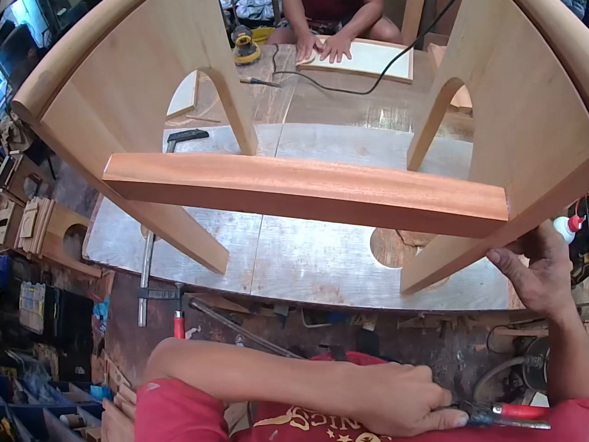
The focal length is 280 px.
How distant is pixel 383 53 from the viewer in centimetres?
91.1

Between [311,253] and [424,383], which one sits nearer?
[424,383]

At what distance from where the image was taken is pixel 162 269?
26.24 inches

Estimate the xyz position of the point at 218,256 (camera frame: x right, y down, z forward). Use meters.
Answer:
(-0.163, 0.074, 0.581)

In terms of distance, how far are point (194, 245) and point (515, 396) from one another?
72.09 inches

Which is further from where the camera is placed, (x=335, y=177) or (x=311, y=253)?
(x=311, y=253)

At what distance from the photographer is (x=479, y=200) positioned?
194 millimetres

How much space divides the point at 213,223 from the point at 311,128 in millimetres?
368

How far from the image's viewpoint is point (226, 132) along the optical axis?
2.649 ft

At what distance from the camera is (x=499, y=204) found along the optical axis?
0.628ft

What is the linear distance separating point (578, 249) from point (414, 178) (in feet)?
2.46

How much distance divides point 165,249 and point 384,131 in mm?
680

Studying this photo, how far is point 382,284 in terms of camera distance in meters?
0.58

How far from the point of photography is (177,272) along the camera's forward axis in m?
0.66

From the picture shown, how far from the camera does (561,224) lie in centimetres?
41.3

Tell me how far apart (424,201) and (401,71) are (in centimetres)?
83.7

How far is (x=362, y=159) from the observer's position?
70.7 centimetres

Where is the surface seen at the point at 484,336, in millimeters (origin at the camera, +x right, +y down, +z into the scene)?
(984, 627, 1148)

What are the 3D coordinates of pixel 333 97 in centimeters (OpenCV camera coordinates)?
(11.3, -38.7, 81.6)

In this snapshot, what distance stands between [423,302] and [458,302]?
0.09 m
